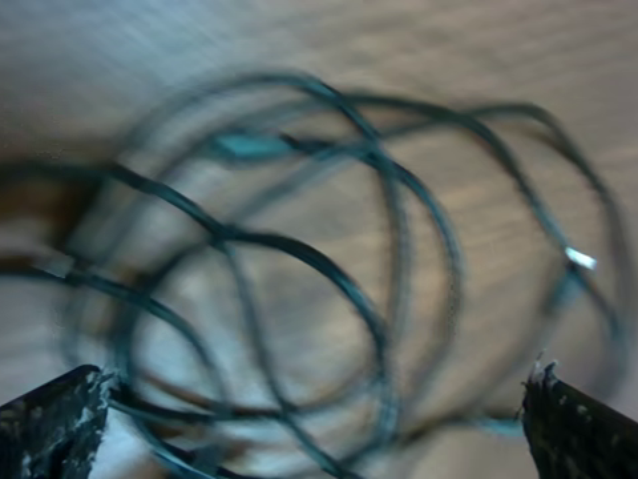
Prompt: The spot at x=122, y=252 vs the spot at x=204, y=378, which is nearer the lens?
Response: the spot at x=122, y=252

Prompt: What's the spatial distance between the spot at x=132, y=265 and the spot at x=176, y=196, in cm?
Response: 3 cm

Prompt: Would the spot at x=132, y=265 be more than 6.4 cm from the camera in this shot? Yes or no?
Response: yes

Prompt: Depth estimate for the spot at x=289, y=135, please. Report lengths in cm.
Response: 15 cm

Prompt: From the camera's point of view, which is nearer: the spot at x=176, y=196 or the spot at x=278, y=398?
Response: the spot at x=176, y=196

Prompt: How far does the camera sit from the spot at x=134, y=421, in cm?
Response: 15 cm

